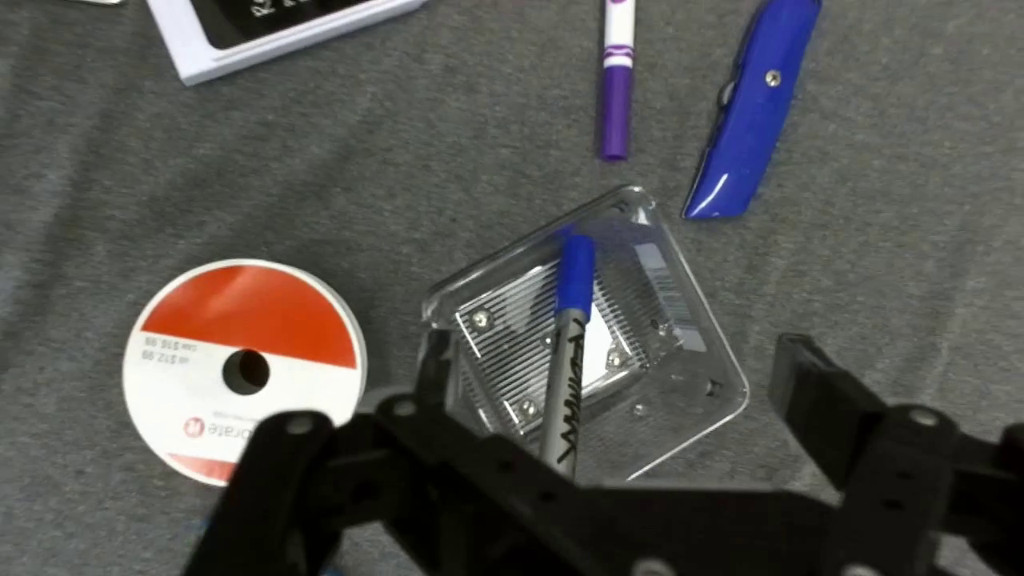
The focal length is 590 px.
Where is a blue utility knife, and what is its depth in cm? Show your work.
Position in the image: (751, 112)
Opposite edges: (727, 99), (785, 120)
Size in pixels = √((785 - 727)² + (120 - 99)²) = 62 px
Physical size ≈ 3.2 cm
Depth = focal length × physical size / size in pixels = 590 × 3.2 / 62 = 30.5 cm
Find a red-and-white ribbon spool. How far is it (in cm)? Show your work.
Position in the image: (177, 343)
Opposite edges: (131, 418), (346, 304)
Size in pixels = √((346 - 131)² + (418 - 304)²) = 243 px
Physical size ≈ 10.0 cm
Depth = focal length × physical size / size in pixels = 590 × 10.0 / 243 = 24.3 cm
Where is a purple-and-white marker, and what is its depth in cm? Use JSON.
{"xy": [618, 112], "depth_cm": 28.8}
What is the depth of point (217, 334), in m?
0.25
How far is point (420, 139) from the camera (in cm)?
28.9
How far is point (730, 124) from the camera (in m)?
0.29
